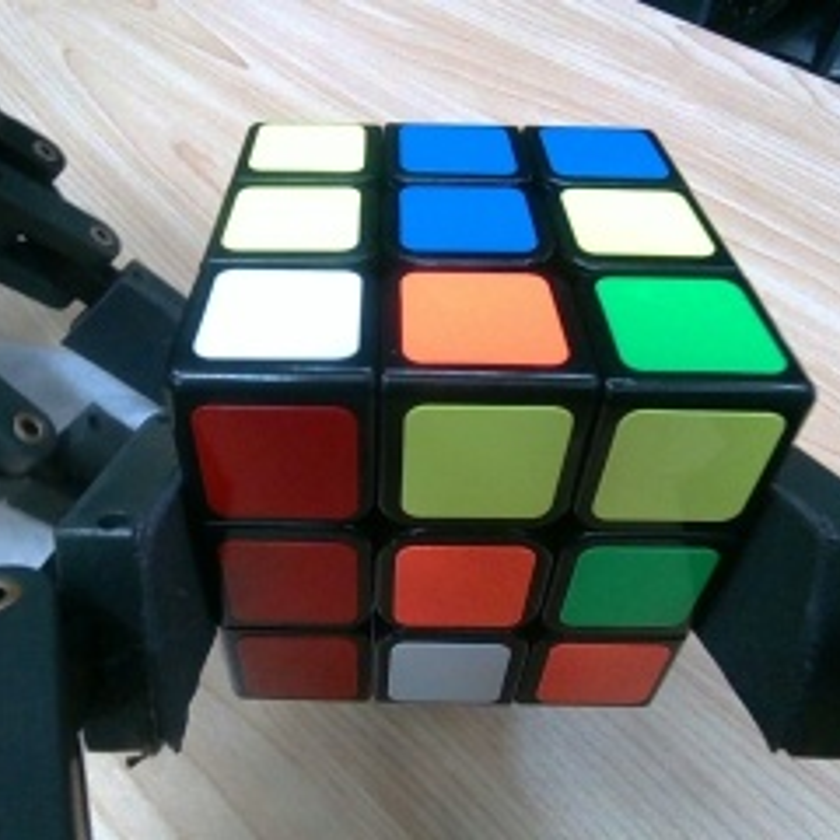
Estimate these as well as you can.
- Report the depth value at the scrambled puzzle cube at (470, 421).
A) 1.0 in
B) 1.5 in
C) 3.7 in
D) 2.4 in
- D) 2.4 in
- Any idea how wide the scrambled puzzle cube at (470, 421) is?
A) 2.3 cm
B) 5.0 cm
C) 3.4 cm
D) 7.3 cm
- B) 5.0 cm
